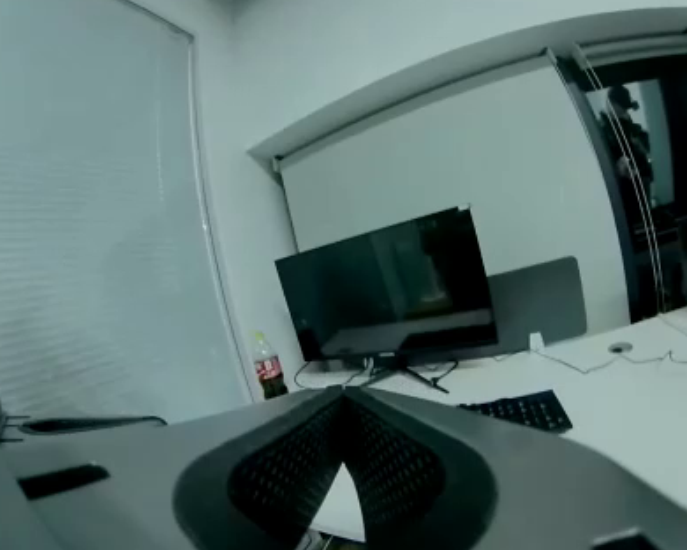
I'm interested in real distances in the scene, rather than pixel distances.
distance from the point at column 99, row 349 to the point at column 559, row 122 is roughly 1.60 metres
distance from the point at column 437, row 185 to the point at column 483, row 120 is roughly 0.31 metres
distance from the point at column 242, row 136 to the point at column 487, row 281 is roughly 1.21 metres
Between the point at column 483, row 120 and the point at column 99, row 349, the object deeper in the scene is the point at column 483, row 120.
